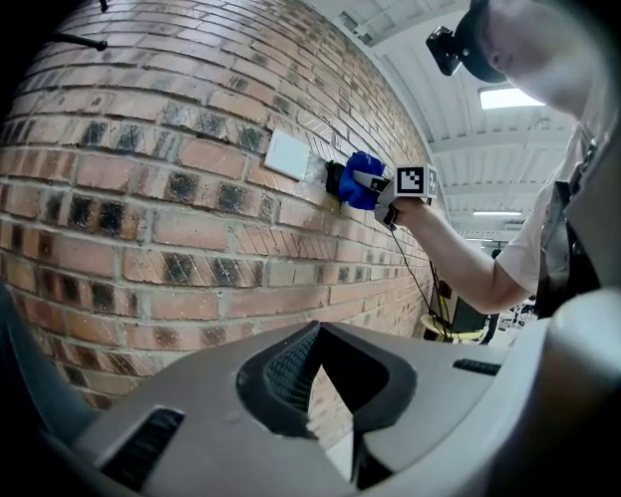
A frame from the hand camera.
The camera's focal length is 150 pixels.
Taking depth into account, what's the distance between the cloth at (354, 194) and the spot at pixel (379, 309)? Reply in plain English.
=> It comes to 504 millimeters.
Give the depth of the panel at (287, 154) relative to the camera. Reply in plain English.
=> Around 276 millimeters.
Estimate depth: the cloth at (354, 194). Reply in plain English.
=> Around 358 millimeters.
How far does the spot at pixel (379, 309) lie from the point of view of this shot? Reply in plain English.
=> Roughly 595 millimeters.
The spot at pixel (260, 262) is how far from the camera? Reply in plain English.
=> I'd say 271 millimeters.
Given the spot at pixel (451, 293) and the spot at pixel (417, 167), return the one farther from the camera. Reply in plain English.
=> Probably the spot at pixel (451, 293).
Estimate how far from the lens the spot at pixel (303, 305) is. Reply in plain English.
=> It's about 341 millimeters away.
